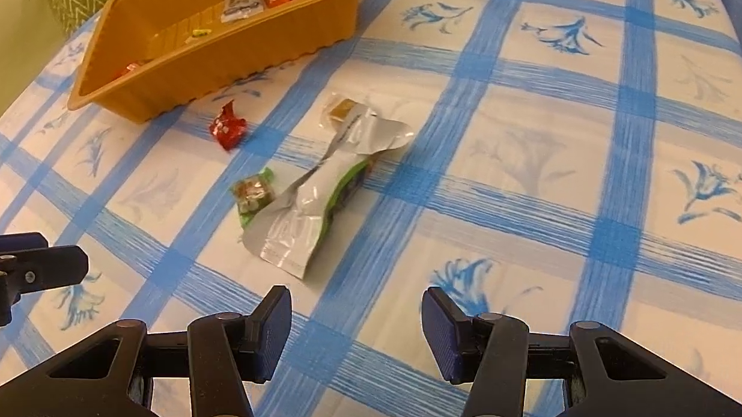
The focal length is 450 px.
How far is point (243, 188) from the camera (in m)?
0.275
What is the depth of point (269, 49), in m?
0.344
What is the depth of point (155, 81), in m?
0.331
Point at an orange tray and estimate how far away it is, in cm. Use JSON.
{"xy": [238, 68], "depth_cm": 35.2}
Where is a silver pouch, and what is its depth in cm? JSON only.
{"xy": [316, 203], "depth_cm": 24.9}
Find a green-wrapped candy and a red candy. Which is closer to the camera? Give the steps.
Green-wrapped candy: pixel (253, 193), depth ≈ 27.1 cm
Red candy: pixel (229, 128), depth ≈ 31.6 cm
Compare the depths: 27.1 < 31.6
Closer to the camera: green-wrapped candy
